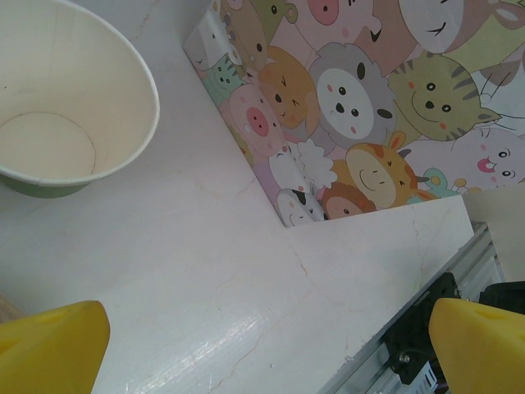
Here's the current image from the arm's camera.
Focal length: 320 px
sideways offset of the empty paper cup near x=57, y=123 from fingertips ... Left 0.151 meters.
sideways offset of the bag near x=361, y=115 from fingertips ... Right 0.063 meters.
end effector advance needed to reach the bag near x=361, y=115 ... 0.149 meters.
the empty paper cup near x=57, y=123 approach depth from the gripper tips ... 0.161 meters.
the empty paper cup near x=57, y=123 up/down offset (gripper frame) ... Up 0.019 meters.
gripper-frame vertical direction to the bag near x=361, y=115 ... Up.
